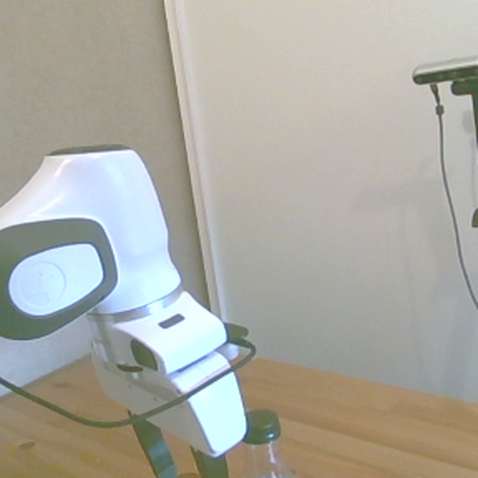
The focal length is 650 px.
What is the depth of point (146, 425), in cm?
63.3
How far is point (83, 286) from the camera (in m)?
0.47
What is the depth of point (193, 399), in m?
0.50
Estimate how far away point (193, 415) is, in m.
0.52
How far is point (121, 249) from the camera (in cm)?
50.8
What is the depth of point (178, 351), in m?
0.50
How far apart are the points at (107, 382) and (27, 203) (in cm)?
23.6
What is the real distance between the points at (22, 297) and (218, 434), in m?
0.18
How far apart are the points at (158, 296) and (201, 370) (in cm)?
7.1
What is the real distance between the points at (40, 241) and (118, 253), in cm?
6.9
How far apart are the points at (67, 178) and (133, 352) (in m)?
0.15
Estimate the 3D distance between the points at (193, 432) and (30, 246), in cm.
20.0
